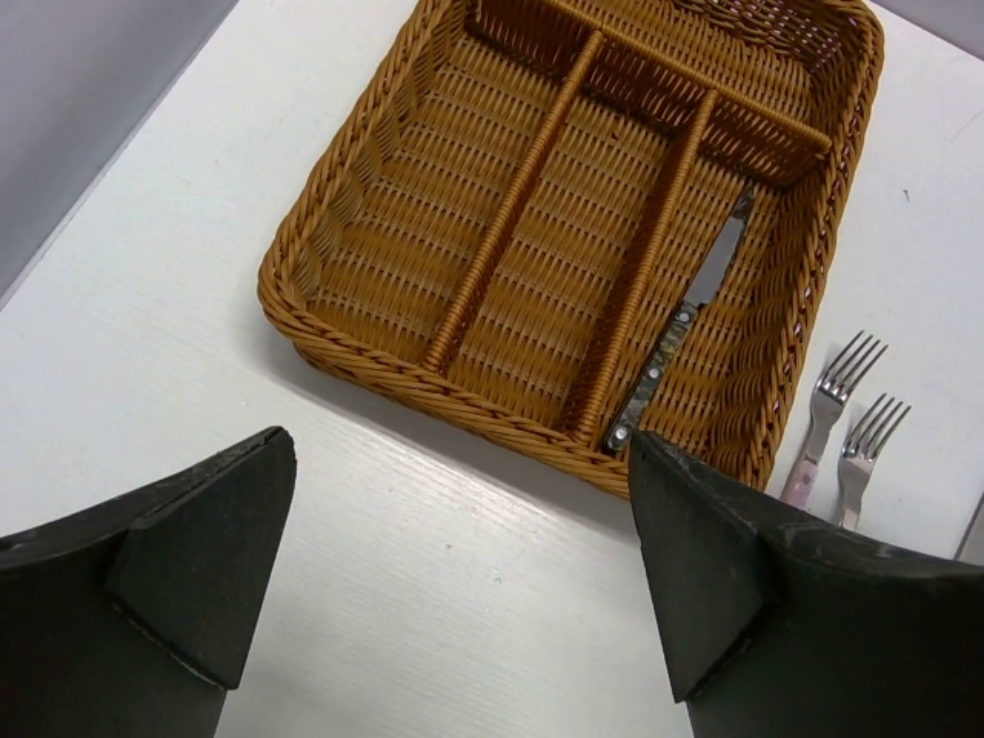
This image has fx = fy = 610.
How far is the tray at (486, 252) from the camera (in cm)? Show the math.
Real size: about 30.1 cm
Opposite edges: (335, 136), (826, 271)
Size in the image = sqrt((826 - 335)^2 + (271 - 136)^2) = 509 px
Depth = focal length * real size / size in the image = 610 * 30.1 / 509 = 36.1 cm
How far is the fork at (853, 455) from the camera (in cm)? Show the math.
Real size: about 2.6 cm
Opposite edges: (841, 450), (874, 465)
Size in the image = sqrt((874 - 841)^2 + (465 - 450)^2) = 36 px
Depth = focal length * real size / size in the image = 610 * 2.6 / 36 = 44.1 cm
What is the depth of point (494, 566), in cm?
35.1
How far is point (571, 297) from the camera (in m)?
0.391
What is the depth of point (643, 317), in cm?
39.7
